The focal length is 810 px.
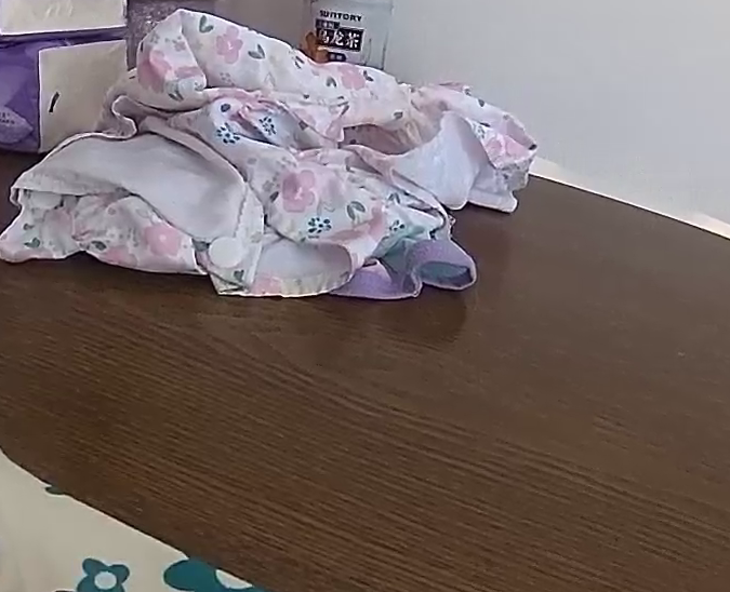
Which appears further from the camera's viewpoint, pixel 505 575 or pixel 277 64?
pixel 277 64

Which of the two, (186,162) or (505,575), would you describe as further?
(186,162)

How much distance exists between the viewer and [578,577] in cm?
20.6

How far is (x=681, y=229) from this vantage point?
1.763 feet

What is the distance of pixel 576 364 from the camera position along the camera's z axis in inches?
12.68

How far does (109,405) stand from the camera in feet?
0.792

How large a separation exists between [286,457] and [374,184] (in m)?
0.162

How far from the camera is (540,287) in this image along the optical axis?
38.9 centimetres

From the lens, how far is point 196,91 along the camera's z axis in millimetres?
359

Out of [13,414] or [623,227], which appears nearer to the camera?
[13,414]

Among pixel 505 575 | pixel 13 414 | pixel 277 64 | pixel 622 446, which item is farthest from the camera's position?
pixel 277 64

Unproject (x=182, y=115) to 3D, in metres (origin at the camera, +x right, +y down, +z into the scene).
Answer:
(-0.082, -0.086, 0.366)

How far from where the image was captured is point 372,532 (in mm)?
210

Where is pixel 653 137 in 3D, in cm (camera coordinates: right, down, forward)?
(21.7, -12.1, 56.8)

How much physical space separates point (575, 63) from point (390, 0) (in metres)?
0.141

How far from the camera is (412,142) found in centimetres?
38.2

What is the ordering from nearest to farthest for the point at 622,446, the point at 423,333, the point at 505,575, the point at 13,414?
the point at 505,575 < the point at 13,414 < the point at 622,446 < the point at 423,333

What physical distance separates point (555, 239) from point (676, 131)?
183 mm

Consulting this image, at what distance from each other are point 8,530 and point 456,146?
313mm

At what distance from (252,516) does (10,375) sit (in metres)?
0.102

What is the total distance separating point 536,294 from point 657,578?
7.36 inches

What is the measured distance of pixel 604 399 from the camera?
30.0 cm

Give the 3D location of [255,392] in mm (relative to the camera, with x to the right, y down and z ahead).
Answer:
(-36, 32, 262)
